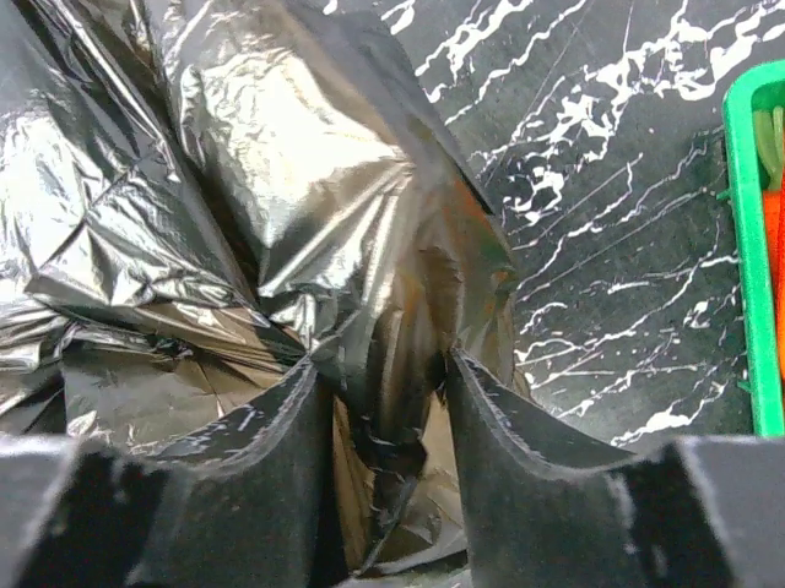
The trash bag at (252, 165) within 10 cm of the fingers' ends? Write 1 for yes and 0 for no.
1
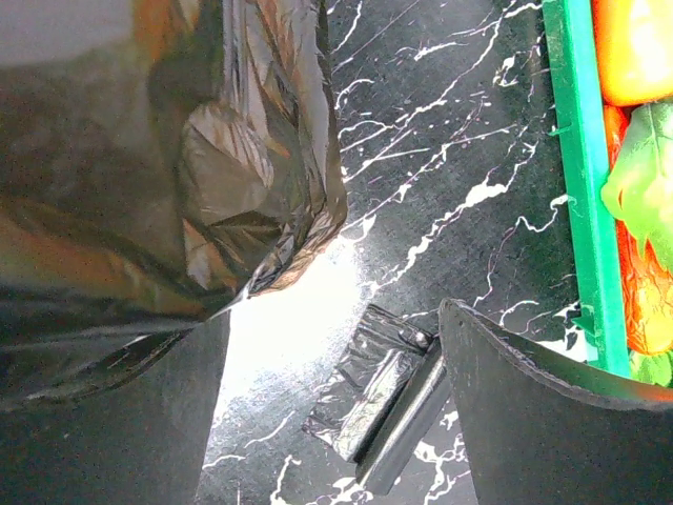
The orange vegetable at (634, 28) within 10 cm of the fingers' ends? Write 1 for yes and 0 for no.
0
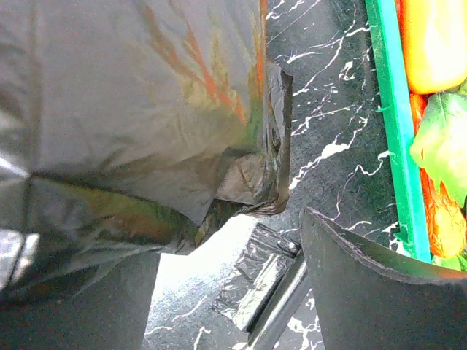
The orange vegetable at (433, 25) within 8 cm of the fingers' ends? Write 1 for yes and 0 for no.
0
